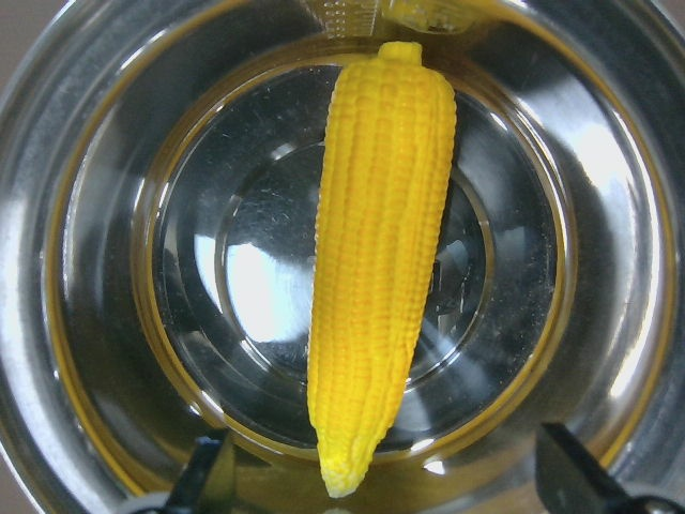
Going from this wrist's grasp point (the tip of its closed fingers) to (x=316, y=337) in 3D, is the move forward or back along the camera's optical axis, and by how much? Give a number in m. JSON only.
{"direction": "forward", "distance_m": 0.044}

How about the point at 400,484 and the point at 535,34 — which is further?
the point at 400,484

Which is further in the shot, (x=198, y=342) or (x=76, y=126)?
(x=198, y=342)

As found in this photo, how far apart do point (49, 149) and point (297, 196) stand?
0.116 m

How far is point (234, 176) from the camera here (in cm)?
23.5

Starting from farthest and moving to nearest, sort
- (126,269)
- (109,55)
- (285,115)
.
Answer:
(285,115) → (126,269) → (109,55)

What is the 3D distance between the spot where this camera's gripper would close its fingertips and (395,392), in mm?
47

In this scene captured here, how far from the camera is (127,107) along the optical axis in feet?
0.553

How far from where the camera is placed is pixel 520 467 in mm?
207

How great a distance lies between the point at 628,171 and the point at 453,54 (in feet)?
0.257

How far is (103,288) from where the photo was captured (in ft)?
0.639

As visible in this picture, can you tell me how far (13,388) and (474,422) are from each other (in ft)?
0.625

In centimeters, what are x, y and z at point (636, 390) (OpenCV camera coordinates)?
(10.2, 4.6, 17.3)

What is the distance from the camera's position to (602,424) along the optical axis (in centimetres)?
18.1

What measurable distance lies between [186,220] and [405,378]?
0.123 meters

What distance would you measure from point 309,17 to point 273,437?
18.8cm

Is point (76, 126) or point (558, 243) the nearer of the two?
point (76, 126)

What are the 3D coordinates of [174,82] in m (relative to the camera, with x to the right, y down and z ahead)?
(-0.061, -0.064, 0.180)

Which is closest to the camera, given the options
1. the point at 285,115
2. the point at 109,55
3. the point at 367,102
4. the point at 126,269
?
the point at 109,55

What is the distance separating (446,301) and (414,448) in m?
0.074

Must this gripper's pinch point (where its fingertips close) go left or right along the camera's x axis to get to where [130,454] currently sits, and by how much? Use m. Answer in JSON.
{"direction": "left", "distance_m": 0.088}

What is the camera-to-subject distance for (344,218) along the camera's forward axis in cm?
18.7

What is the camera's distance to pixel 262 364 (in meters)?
0.252

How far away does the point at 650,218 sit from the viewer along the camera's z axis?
17.0 centimetres

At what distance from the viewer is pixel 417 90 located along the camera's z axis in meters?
0.180

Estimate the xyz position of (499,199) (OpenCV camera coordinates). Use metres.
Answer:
(0.073, -0.028, 0.234)

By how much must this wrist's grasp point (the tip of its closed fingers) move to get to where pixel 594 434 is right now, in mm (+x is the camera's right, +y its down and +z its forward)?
(80, 7, 22)
